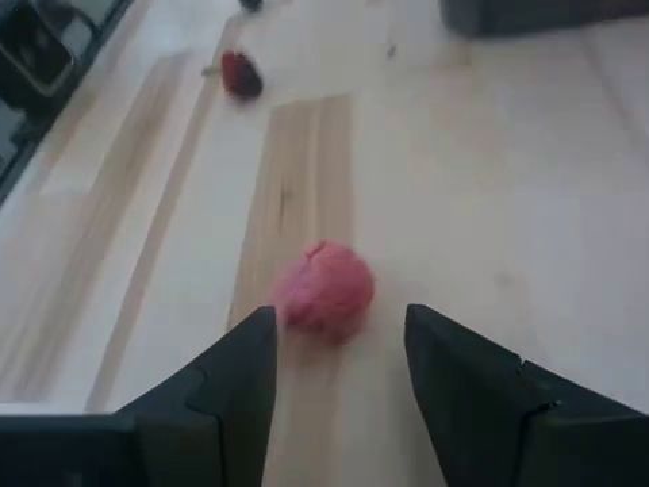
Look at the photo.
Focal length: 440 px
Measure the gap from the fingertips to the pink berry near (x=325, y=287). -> About 1.1cm from the pink berry near (x=325, y=287).
